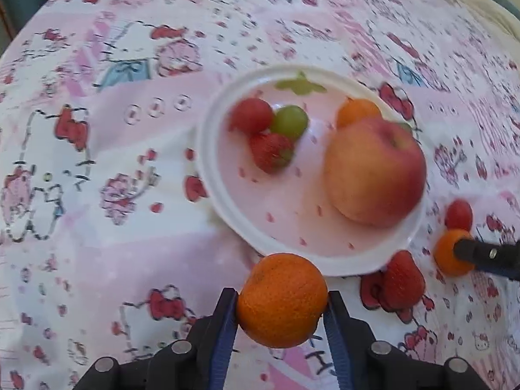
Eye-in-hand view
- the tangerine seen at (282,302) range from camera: 10 cm
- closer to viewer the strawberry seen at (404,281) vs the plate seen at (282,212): The strawberry
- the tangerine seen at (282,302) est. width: 3 cm
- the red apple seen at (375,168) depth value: 16 cm
